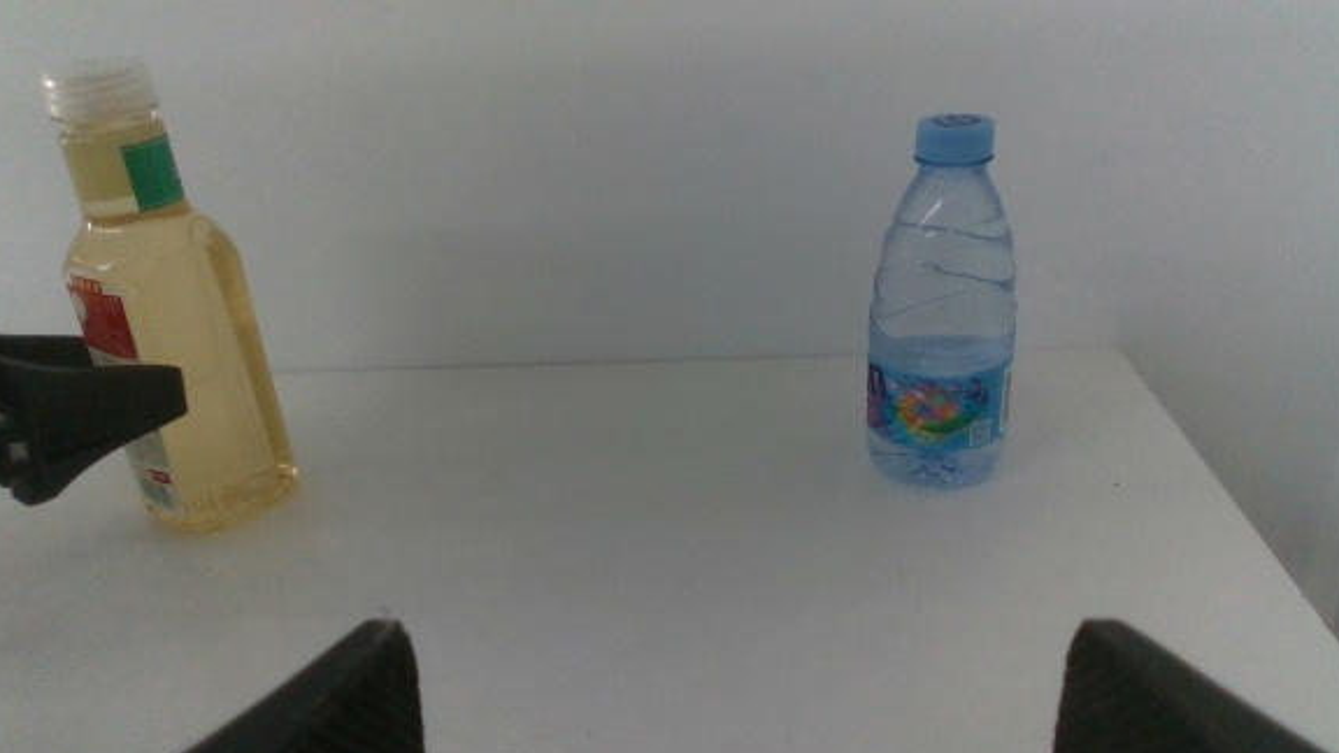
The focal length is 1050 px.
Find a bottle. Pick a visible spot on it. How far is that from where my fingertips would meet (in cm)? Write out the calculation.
Where the fingertips would meet: at (742, 698), depth ≈ 11.9 cm
Bottle: at (154, 275), depth ≈ 44.1 cm
Ahead = object depth − fingertip depth = 44.1 − 11.9 = 32.2 cm
Right of the fingertips ≈ -22.7 cm
Down from the fingertips ≈ -9.1 cm
Total distance = √(ahead² + right² + down²) = √(32.2² + (-22.7)² + (-9.1)²) = 40.4 cm
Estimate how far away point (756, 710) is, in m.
0.37
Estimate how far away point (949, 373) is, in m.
0.46
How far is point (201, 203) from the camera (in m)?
0.63
